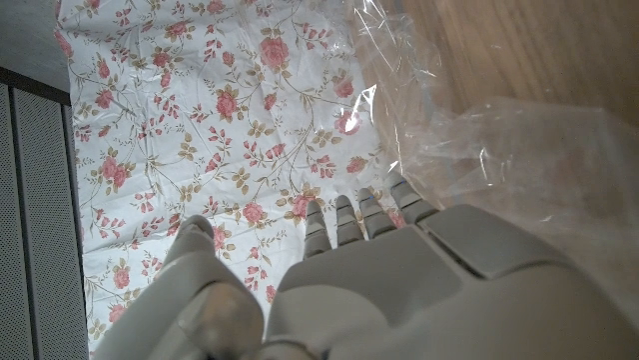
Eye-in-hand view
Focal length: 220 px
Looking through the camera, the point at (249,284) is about 21 in away.
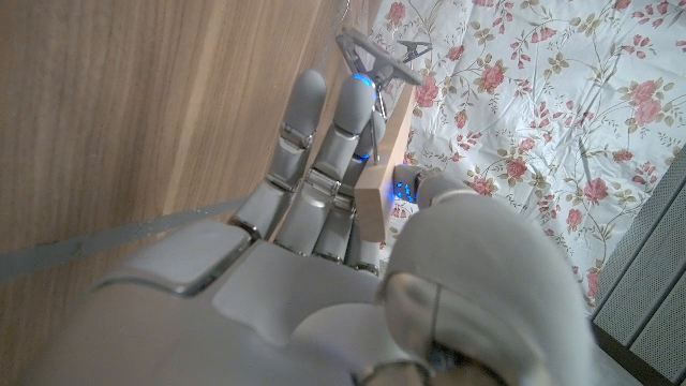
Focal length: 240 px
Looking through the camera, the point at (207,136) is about 10 in away.
